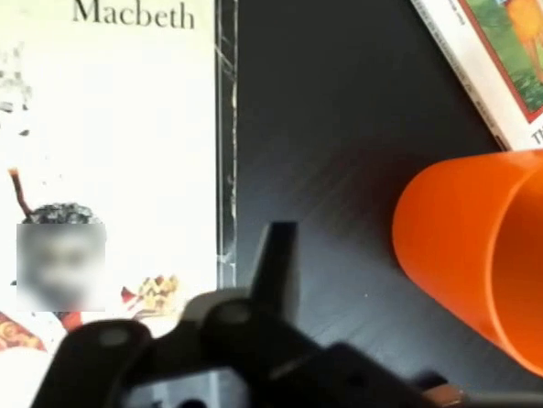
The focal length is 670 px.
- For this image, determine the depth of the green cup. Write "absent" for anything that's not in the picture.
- absent
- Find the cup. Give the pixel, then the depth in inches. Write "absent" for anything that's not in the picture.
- x=443, y=229, 8.9 inches
